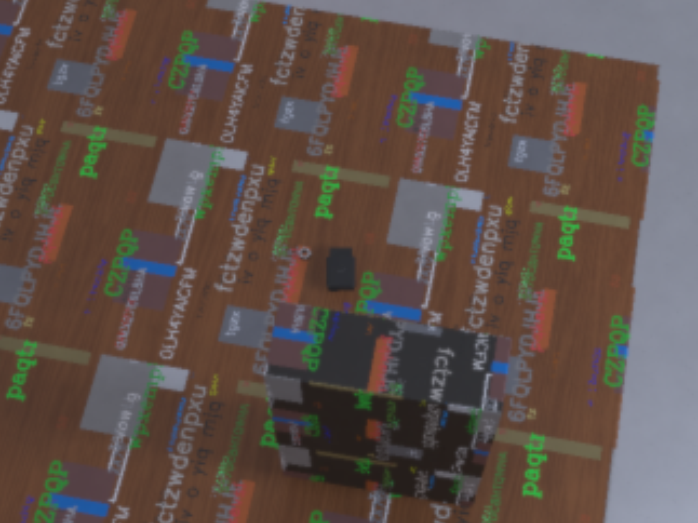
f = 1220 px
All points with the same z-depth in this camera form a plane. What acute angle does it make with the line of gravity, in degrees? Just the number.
64
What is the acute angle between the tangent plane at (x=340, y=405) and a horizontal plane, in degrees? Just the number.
90
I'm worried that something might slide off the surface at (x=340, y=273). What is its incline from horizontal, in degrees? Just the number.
1
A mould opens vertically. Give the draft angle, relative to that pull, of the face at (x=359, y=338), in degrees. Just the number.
90
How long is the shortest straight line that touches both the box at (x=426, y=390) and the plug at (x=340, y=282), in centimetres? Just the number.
11.4
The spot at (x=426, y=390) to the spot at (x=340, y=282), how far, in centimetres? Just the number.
28.5
